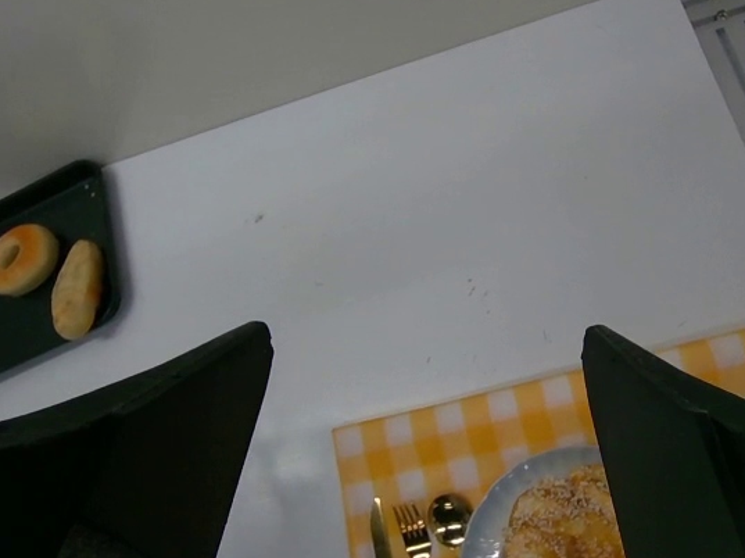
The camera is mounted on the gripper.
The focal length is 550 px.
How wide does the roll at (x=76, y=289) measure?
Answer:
I'd say 5.7 cm.
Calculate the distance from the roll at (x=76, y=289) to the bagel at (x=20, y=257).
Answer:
Just about 12.2 cm.
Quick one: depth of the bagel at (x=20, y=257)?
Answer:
Maybe 66.5 cm.
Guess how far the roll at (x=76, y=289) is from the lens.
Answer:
The depth is 61.5 cm.
